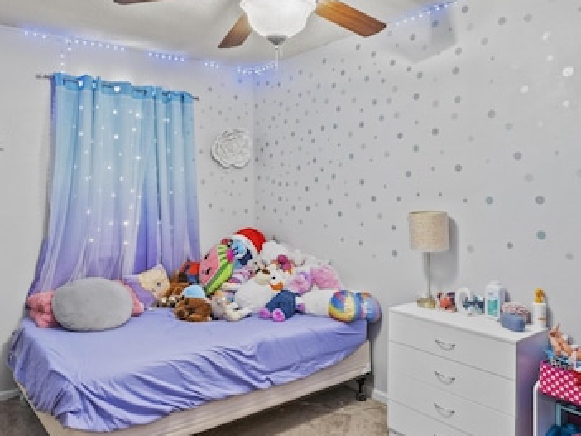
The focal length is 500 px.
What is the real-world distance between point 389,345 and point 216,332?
0.98 metres

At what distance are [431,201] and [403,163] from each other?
31 cm

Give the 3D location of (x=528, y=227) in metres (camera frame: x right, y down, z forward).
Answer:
(1.18, 0.04, 2.63)

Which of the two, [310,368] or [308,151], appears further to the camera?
[308,151]

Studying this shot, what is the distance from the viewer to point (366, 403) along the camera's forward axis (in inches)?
134

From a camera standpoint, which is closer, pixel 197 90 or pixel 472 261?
pixel 472 261

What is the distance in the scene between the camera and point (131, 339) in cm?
277

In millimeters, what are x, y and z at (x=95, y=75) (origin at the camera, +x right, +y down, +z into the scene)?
(-1408, -1025, 3447)

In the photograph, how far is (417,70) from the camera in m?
3.06

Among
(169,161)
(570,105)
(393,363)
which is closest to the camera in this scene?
(570,105)

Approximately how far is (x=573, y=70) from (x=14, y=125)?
127 inches

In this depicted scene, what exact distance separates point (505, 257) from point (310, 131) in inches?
66.5

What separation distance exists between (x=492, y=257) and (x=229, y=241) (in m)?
1.93

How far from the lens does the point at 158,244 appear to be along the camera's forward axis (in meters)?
3.74

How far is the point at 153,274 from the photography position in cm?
359

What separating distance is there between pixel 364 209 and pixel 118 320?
5.69ft

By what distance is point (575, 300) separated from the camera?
8.19 feet

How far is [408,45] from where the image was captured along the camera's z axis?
311 cm

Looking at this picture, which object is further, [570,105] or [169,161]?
[169,161]

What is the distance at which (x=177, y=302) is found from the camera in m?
3.36

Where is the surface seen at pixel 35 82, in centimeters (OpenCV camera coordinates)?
(-172, -91, 320)

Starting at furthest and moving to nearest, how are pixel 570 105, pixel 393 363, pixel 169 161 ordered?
1. pixel 169 161
2. pixel 393 363
3. pixel 570 105

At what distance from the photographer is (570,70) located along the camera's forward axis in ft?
7.99
